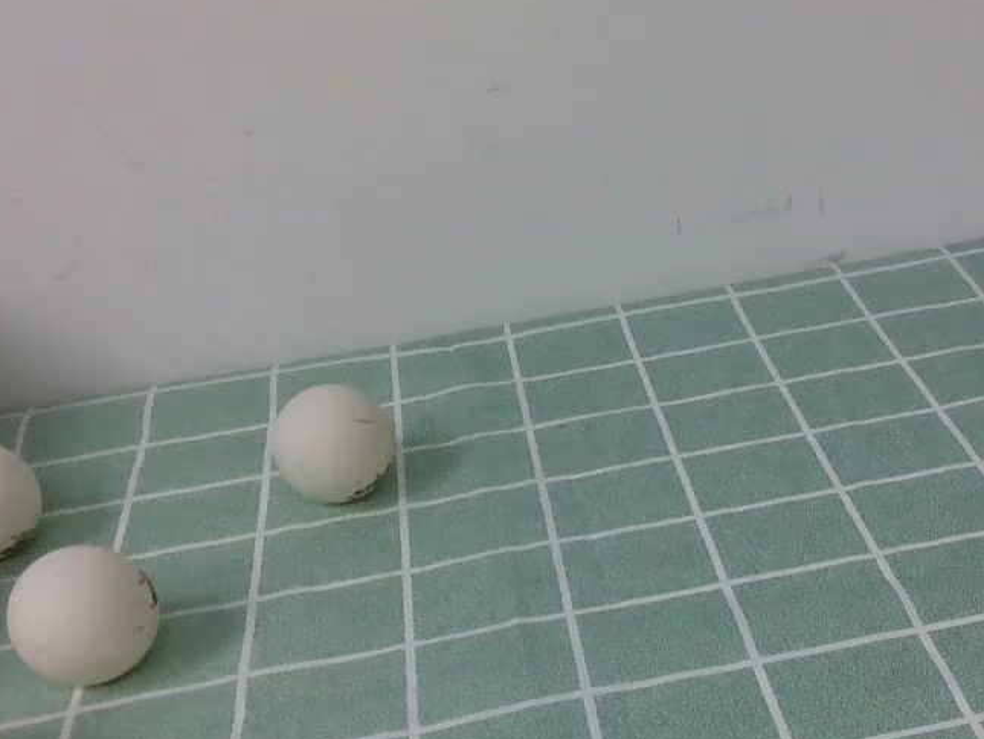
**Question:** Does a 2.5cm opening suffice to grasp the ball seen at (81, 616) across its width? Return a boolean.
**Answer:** false

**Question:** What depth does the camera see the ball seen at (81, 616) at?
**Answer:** 0.39m

